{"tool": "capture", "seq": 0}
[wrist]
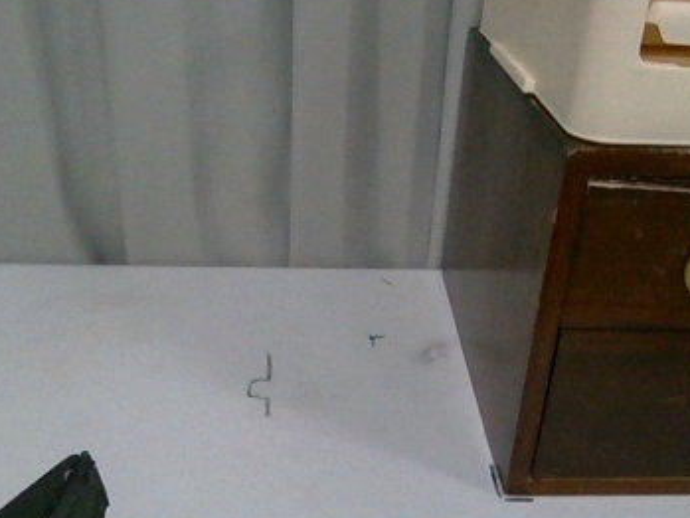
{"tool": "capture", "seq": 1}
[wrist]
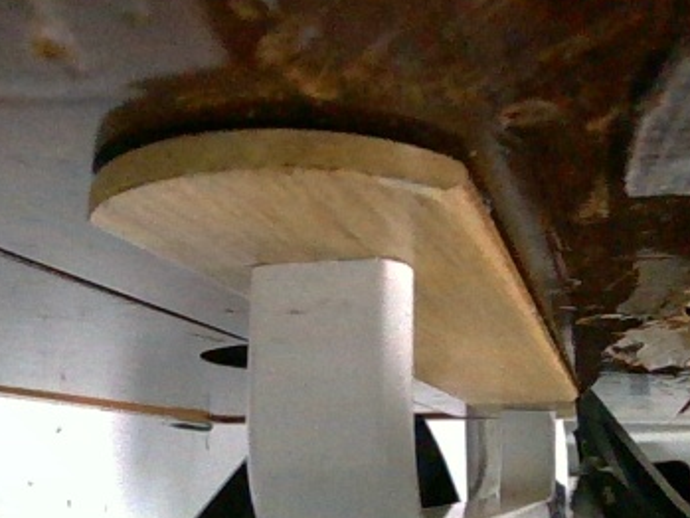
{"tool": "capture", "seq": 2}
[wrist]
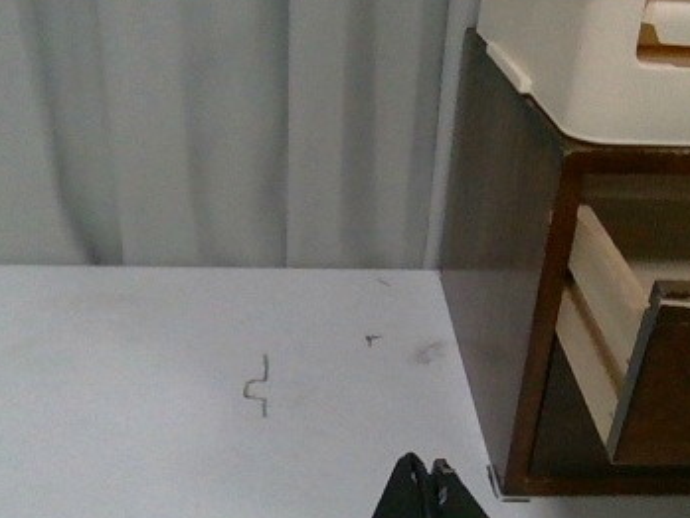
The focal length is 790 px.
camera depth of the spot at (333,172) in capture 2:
654 millimeters
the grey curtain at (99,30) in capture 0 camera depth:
602 millimeters
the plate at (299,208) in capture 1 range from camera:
54 millimeters
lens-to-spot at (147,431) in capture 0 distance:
505 millimeters
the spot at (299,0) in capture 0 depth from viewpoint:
583 millimeters
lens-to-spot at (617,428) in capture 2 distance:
307 millimeters
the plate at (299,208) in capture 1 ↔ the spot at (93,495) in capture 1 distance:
248 millimeters
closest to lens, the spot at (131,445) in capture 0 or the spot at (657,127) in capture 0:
The spot at (657,127) in capture 0
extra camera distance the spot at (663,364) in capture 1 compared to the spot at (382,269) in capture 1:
85 millimeters
